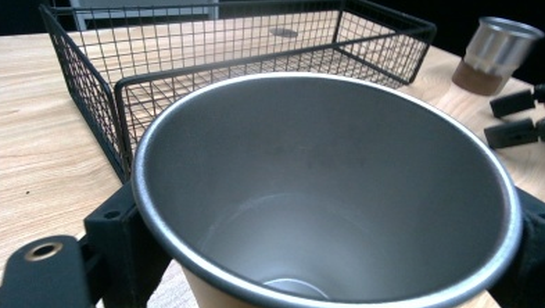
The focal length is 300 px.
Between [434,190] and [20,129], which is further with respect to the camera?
[20,129]

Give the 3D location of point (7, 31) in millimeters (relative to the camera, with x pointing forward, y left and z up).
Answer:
(1254, 1084, 503)

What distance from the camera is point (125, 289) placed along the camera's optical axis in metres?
0.069

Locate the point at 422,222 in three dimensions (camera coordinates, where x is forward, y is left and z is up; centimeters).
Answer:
(9.0, -4.6, -2.1)

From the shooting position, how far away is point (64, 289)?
0.051 metres

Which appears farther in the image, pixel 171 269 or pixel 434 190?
pixel 171 269

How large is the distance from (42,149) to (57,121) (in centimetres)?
3.6

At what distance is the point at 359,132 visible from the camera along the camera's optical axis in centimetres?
10.8

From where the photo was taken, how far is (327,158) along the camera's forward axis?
0.388ft

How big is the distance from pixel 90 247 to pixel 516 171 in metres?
0.349

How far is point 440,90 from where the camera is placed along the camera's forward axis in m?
0.403

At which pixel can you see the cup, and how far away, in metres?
[325,197], 0.126 metres

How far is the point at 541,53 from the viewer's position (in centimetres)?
89.2

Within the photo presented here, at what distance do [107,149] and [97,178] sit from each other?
25 mm

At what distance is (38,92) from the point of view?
27.9 centimetres

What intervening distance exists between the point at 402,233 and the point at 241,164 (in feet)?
0.195

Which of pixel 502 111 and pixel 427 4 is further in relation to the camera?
pixel 427 4

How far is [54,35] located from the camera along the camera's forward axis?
0.777ft
